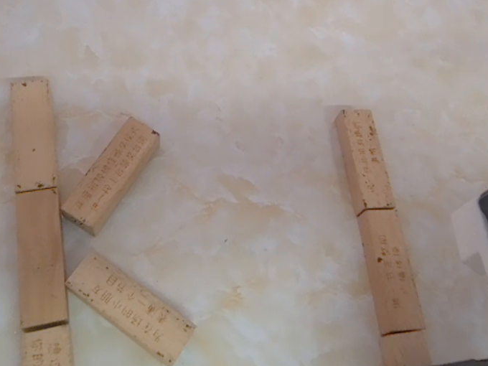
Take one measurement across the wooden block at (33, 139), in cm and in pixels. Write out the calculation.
Real span ≈ 7.6 cm
Edge pixels: (31, 77), (35, 189)
Span in pixels = √((35 − 31)² + (189 − 77)²) = 112 px
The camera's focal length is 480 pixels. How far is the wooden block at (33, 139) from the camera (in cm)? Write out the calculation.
Depth = focal length × real span / span in pixels = 480 × 7.6 / 112 = 32.6 cm
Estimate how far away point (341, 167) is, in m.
0.358
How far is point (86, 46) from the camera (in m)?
0.364
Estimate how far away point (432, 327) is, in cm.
31.7
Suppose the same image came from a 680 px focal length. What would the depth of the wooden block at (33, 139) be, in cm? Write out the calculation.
Depth = focal length × real span / span in pixels = 680 × 7.6 / 112 = 46.1 cm
